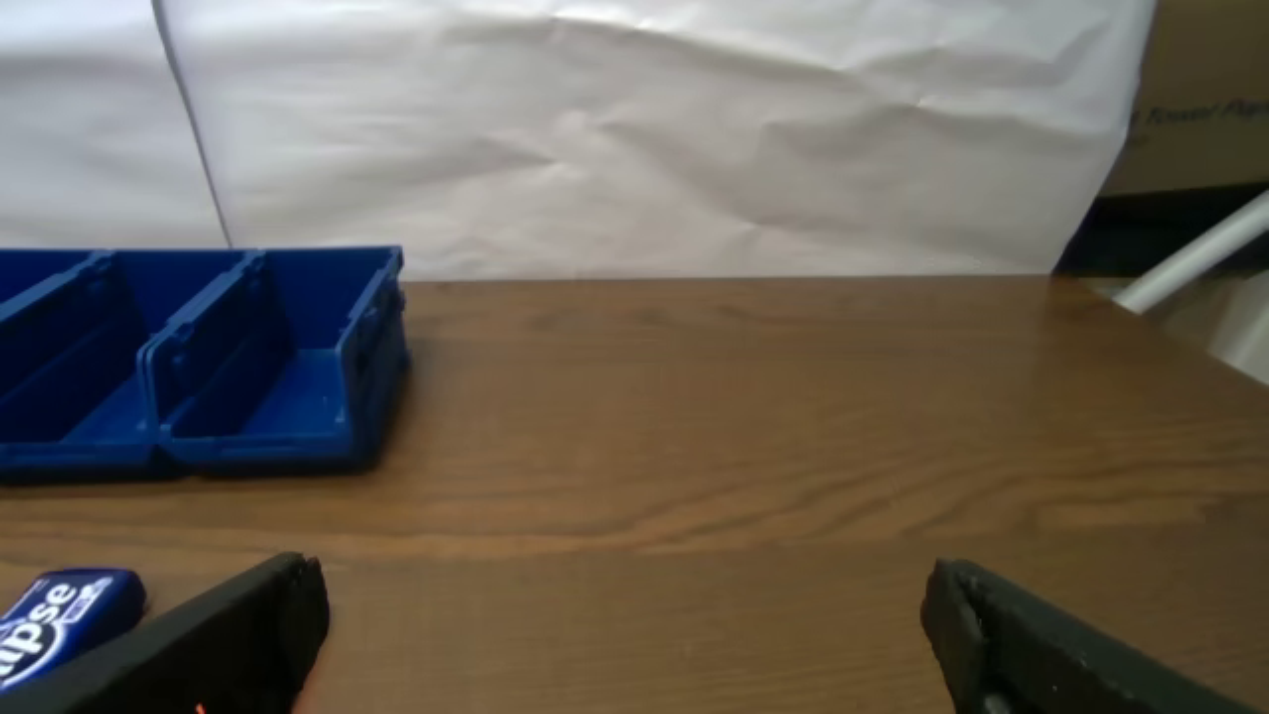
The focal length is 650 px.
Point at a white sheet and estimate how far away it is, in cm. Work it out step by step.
Position in the image: (655, 119)
Endpoints: (209, 140), (1123, 140)
Size in the image = 1123 - 209 = 914 px
Real size ≈ 79.9 cm
Depth = focal length * real size / size in the image = 650 * 79.9 / 914 = 56.8 cm
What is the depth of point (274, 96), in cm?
50.8
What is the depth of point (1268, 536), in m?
0.350
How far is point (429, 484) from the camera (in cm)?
36.7
